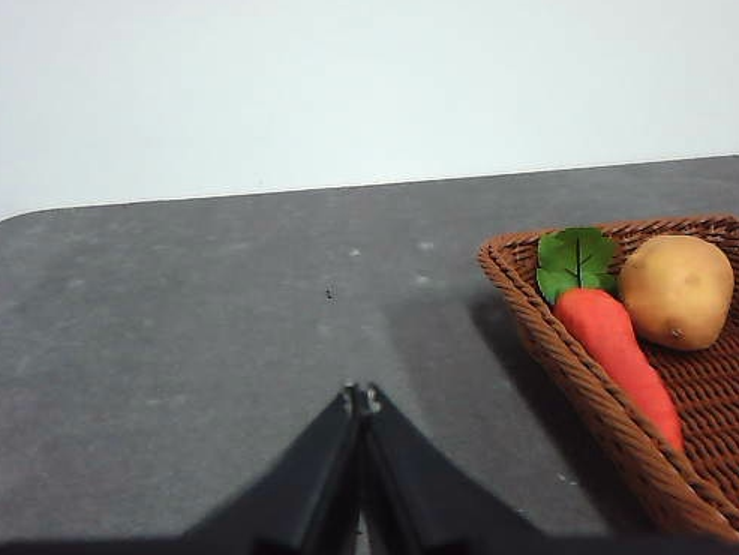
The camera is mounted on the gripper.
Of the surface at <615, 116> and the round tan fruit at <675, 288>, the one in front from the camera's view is the round tan fruit at <675, 288>.
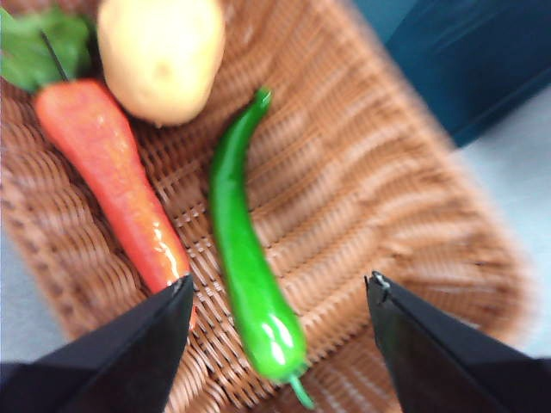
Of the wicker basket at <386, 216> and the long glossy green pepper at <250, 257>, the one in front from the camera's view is the long glossy green pepper.
